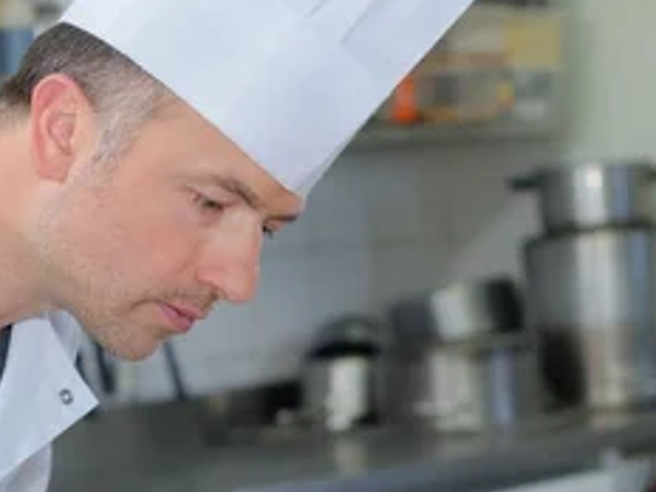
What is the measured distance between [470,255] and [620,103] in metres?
0.53

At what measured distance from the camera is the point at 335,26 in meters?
1.76

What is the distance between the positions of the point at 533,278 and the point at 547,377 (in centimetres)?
22

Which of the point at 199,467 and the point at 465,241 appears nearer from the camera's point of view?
the point at 199,467

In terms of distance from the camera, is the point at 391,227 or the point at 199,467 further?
the point at 391,227

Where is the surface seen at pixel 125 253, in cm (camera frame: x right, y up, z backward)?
(-15, -1, -167)

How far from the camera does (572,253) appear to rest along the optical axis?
469cm

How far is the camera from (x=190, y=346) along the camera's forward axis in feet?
15.2

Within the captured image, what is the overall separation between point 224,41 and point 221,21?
0.02 metres

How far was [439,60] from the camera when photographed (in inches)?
185

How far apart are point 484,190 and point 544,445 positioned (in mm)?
1281

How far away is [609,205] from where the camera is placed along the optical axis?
15.5 feet

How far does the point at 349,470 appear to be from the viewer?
3826 millimetres

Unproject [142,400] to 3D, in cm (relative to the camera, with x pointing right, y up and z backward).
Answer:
(-38, -31, -447)

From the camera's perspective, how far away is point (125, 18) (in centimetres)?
170

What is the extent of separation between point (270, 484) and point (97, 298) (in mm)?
1997

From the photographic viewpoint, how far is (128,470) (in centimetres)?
432

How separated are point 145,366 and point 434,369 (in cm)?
59

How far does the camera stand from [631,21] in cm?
507

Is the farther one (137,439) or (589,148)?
(589,148)

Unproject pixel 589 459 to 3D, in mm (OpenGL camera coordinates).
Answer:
(503, -411, -4249)
